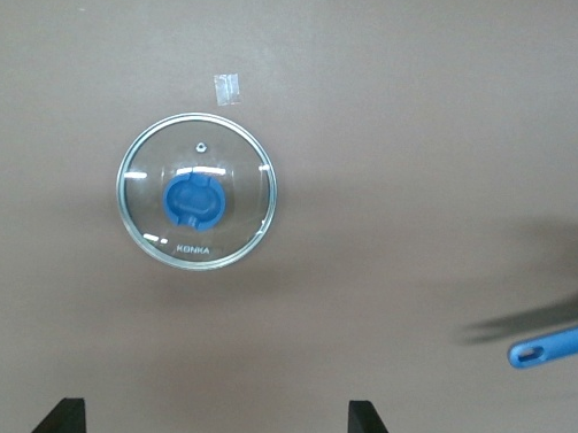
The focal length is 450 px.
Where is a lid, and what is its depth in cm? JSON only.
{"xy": [195, 186], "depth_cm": 46.8}
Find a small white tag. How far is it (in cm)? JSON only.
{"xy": [226, 83], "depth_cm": 45.0}
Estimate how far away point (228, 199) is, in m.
0.485
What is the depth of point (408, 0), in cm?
43.6
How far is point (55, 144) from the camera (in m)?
0.457
